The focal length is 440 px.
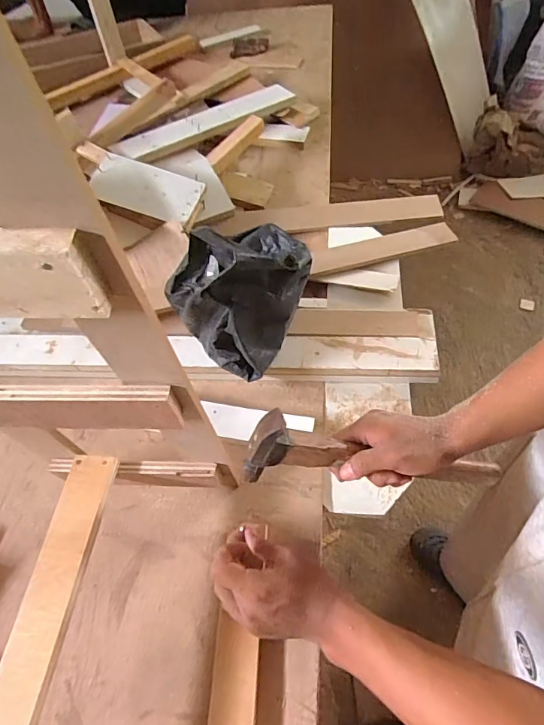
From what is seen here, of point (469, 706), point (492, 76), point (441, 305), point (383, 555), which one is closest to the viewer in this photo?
point (469, 706)

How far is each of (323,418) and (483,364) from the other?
41.96 inches

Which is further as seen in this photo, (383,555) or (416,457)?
(383,555)

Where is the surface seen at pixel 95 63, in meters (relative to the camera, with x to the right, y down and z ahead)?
(-0.442, -0.749, 1.127)

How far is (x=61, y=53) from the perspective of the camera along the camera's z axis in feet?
4.26

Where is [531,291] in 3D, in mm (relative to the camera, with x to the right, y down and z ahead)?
(964, -263, 1606)

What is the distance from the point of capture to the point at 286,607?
422 mm

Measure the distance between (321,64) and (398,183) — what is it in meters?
0.93

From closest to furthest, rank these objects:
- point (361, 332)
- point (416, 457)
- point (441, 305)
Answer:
point (416, 457), point (361, 332), point (441, 305)

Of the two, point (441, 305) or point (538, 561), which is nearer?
point (538, 561)

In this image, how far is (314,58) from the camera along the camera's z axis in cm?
119.1

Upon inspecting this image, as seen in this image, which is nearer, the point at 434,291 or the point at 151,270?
the point at 151,270

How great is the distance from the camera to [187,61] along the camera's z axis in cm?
116.9

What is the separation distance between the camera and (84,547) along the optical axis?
17.49 inches

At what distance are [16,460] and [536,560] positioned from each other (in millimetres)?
685

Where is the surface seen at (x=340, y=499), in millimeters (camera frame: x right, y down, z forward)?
(86, 171, 543)

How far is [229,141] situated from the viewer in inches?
33.09

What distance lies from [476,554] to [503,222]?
1414 millimetres

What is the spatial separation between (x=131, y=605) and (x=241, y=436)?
0.751 ft

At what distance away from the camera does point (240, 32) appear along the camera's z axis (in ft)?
4.07

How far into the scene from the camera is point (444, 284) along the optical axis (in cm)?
165.5

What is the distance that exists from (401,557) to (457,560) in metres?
0.18

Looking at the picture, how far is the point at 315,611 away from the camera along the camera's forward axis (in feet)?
1.39
